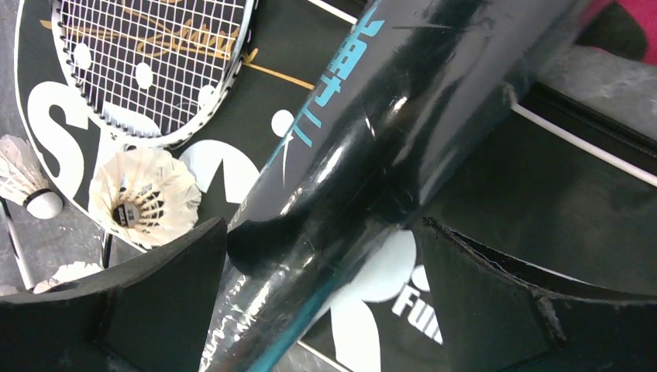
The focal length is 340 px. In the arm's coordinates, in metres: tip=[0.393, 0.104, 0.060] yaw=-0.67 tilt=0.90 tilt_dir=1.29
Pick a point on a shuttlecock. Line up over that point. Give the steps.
Shuttlecock: pixel (144, 194)
Going straight down, the gripper lands at: (323, 224)
Gap right in the image ~ -0.136 m
Gap up in the image ~ 0.006 m
Image right, in the arm's axes = (cos(yaw), sin(yaw)) = (cos(-0.67), sin(-0.67)) = (0.784, -0.621)
Image up, in the arm's axes = (-sin(yaw), cos(yaw)) = (0.621, 0.784)
Move = gap right * image right + gap up * image up = -0.136 * (0.784, -0.621) + 0.006 * (0.621, 0.784) = (-0.103, 0.089) m
New position = tip + move = (0.393, 0.104) + (-0.103, 0.089) = (0.290, 0.193) m
Distance to move = sqrt((-0.103)**2 + 0.089**2) = 0.136 m
Lined up to begin with (within 0.02 m)? 0.136 >= 0.02, so no
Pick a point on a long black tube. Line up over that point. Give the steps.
Long black tube: pixel (407, 104)
Going straight down, the gripper lands at: (323, 224)
Gap right in the image ~ 0.040 m
Gap up in the image ~ 0.047 m
Image right, in the arm's axes = (cos(yaw), sin(yaw)) = (cos(-0.67), sin(-0.67)) = (0.784, -0.621)
Image up, in the arm's axes = (-sin(yaw), cos(yaw)) = (0.621, 0.784)
Move = gap right * image right + gap up * image up = 0.040 * (0.784, -0.621) + 0.047 * (0.621, 0.784) = (0.061, 0.012) m
New position = tip + move = (0.393, 0.104) + (0.061, 0.012) = (0.454, 0.116) m
Distance to move = sqrt(0.061**2 + 0.012**2) = 0.062 m
Lined up to begin with (within 0.02 m)? 0.062 >= 0.02, so no
